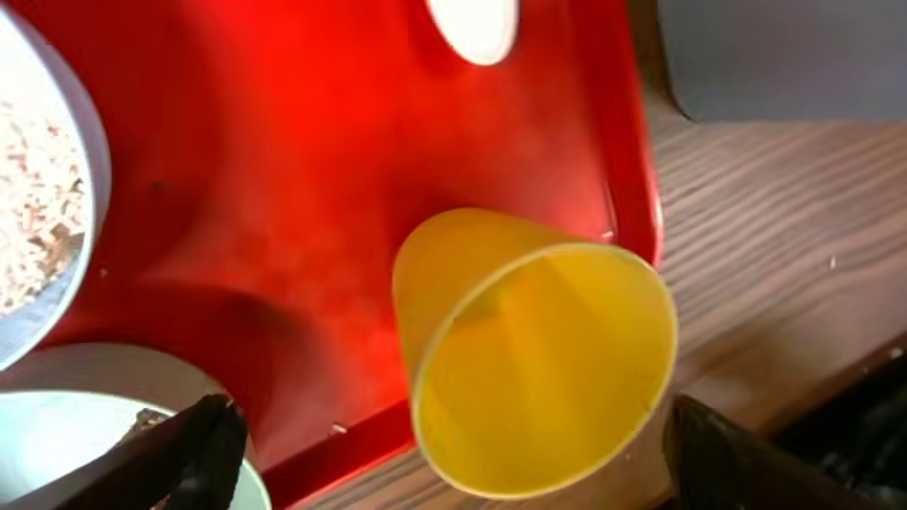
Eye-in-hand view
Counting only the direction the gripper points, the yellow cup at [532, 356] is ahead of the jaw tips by 6.6 cm.
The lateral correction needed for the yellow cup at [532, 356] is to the right.
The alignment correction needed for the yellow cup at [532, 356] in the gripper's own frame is 2.9 cm right and 3.6 cm down.
